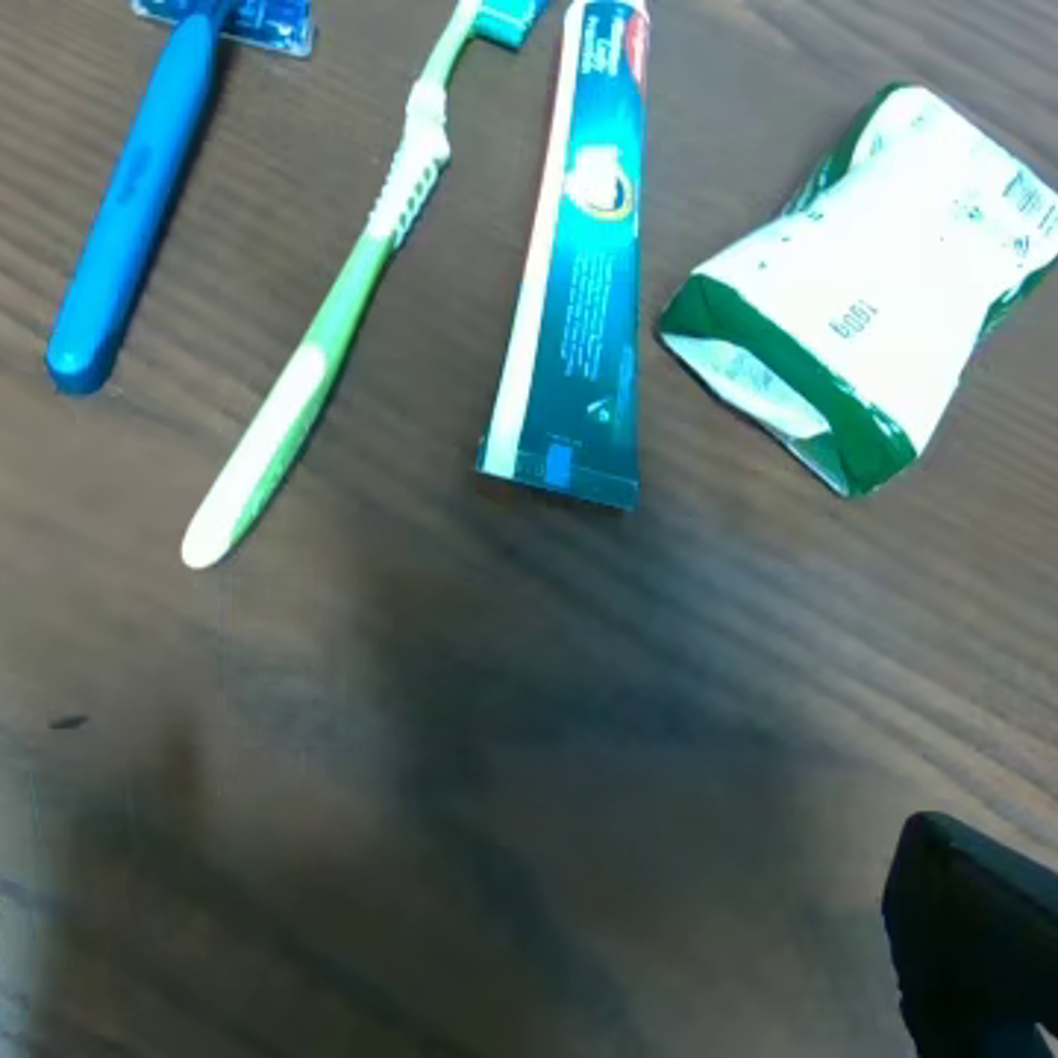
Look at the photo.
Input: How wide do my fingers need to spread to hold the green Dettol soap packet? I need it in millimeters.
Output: 47
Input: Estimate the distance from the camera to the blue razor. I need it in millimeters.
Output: 183
